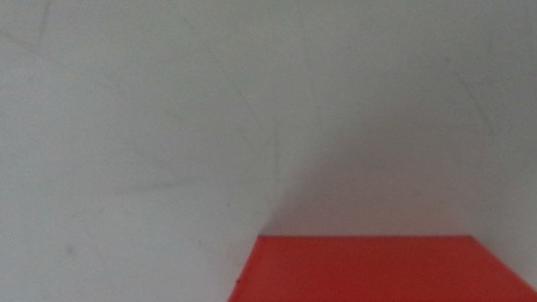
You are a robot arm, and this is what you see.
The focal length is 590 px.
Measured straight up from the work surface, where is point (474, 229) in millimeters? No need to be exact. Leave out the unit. 0
